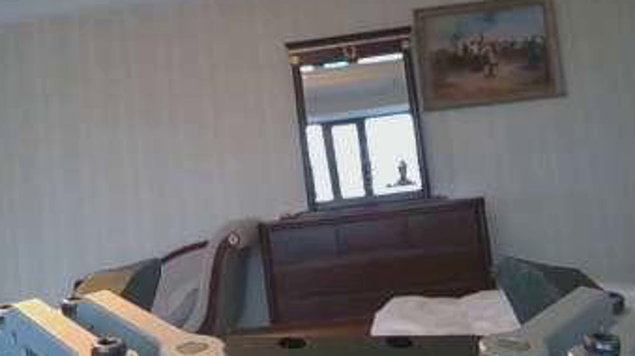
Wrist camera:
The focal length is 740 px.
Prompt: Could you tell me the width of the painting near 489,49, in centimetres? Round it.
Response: 81 cm

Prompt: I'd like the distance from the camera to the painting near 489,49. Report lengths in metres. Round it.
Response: 4.30 m

